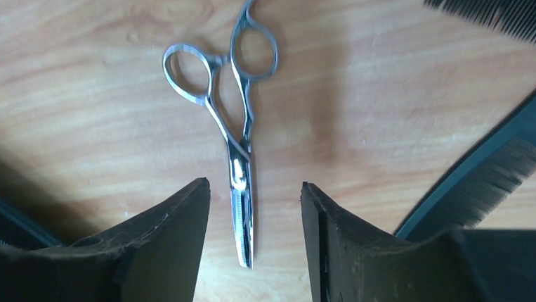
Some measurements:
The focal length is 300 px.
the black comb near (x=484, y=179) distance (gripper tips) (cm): 12.0
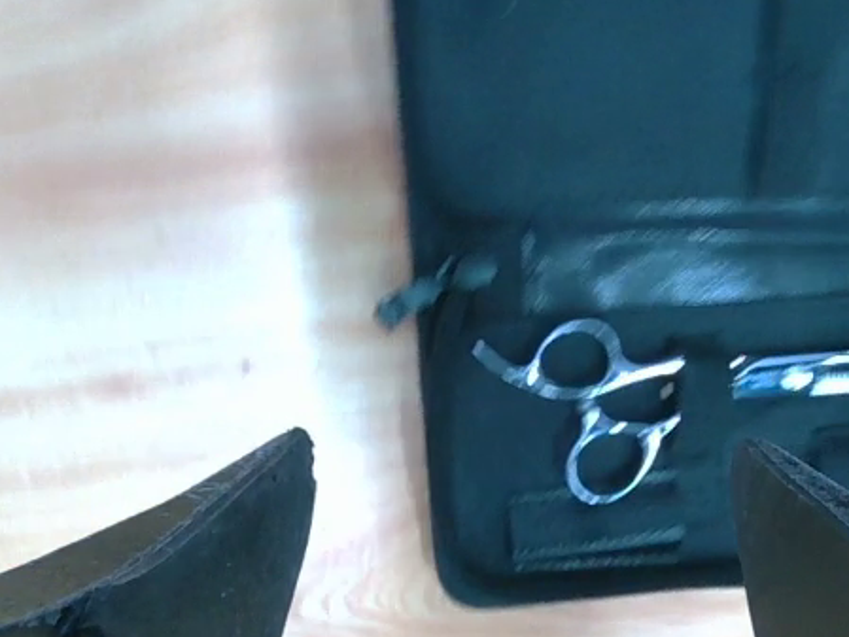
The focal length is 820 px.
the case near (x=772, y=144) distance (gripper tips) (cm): 14.0
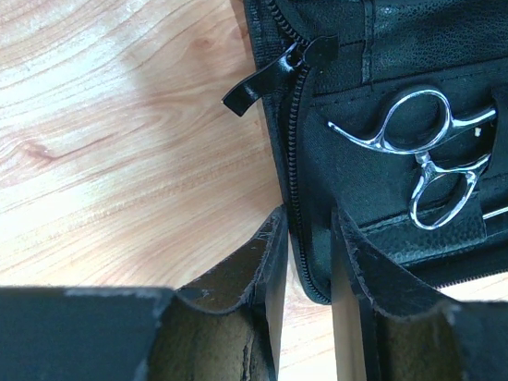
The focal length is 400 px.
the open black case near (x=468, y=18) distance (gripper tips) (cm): 8.6
